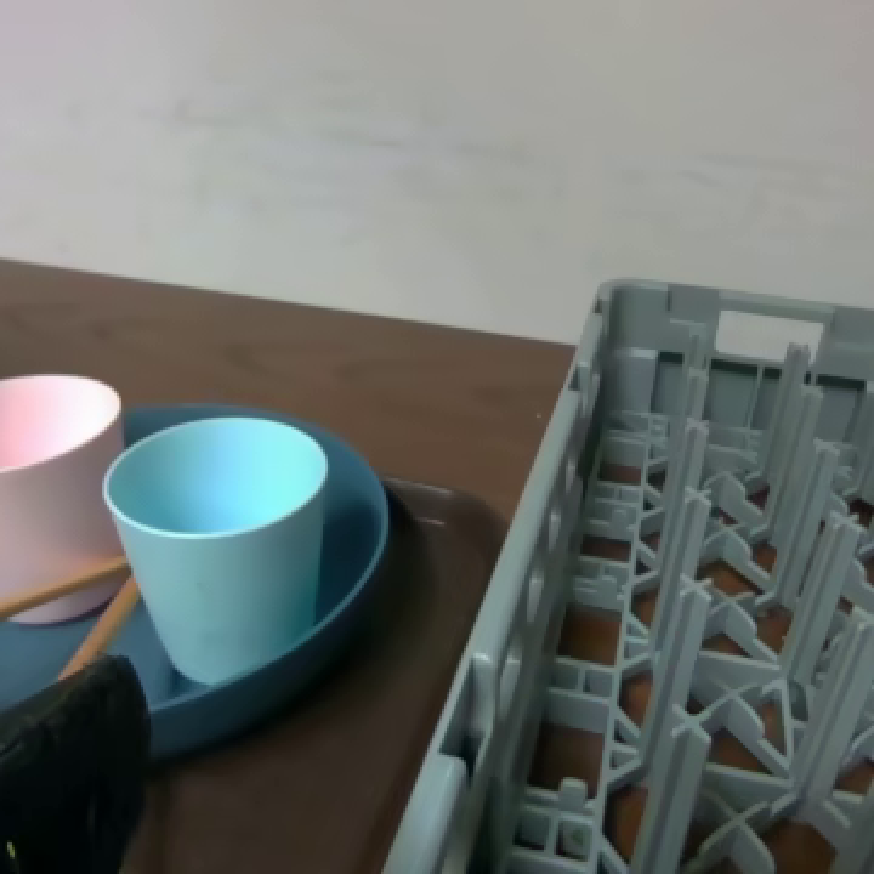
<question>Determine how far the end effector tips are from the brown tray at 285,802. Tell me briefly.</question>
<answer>Measured from the fingertips, the brown tray at 285,802 is 8.3 in away.</answer>
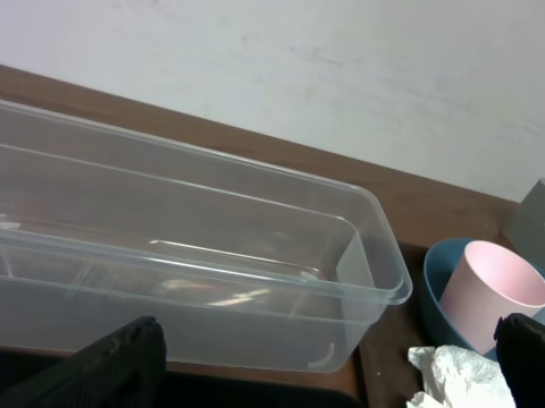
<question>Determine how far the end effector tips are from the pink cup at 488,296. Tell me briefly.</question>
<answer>Measured from the fingertips, the pink cup at 488,296 is 8.9 in away.</answer>
